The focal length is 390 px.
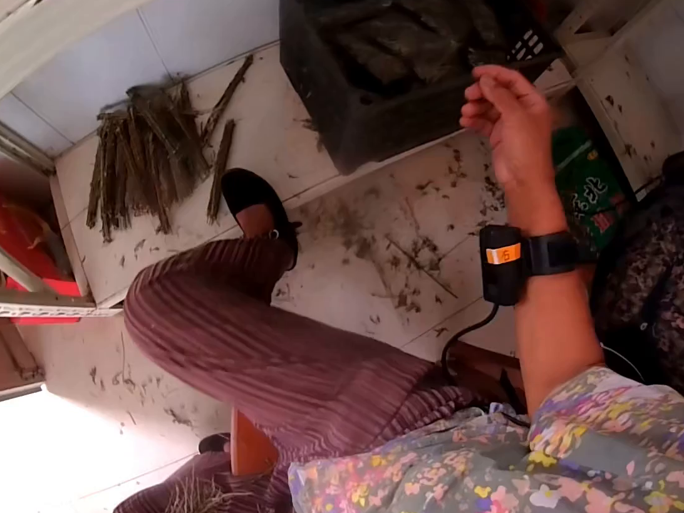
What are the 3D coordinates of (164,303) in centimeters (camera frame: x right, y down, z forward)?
(-17.8, 4.8, 35.5)

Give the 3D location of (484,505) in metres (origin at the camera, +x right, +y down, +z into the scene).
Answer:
(0.092, 0.165, 0.202)

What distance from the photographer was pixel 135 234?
29.52 inches

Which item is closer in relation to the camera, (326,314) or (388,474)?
(388,474)

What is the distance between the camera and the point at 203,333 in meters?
0.350

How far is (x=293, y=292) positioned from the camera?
93.6 centimetres

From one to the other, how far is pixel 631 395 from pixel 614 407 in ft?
0.062

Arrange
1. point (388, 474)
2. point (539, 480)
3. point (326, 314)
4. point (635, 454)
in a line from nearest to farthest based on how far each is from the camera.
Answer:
point (635, 454)
point (539, 480)
point (388, 474)
point (326, 314)

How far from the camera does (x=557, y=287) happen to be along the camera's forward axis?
30.8 cm

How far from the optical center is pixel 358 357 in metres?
0.367

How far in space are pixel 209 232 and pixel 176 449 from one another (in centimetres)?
57.7

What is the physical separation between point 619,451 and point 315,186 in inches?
29.19

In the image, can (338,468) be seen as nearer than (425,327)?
Yes

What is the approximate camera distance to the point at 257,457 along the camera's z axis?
467mm

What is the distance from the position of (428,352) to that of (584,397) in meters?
0.731

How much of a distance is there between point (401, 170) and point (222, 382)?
80.6cm

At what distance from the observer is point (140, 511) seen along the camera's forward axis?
43.5 centimetres

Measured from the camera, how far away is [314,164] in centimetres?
80.9

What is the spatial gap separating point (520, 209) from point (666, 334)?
0.273 m

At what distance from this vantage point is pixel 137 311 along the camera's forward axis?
0.355 m

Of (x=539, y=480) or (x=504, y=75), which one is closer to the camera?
(x=539, y=480)

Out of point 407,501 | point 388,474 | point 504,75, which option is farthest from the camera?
point 504,75

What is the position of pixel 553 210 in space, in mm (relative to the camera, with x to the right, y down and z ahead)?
(187, -41, 304)
